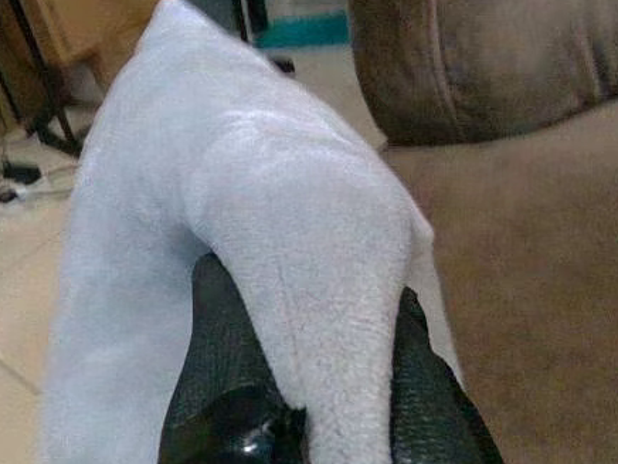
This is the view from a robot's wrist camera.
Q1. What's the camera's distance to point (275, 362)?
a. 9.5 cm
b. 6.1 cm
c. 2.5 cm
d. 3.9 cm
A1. b

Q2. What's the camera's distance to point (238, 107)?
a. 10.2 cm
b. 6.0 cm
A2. a

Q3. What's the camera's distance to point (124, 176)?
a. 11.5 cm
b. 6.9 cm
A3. a

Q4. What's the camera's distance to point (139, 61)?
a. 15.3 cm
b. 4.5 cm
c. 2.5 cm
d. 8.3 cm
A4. a

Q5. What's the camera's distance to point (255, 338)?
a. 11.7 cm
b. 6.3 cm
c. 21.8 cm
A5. b

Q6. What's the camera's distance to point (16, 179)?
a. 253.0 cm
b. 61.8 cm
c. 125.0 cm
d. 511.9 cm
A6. c

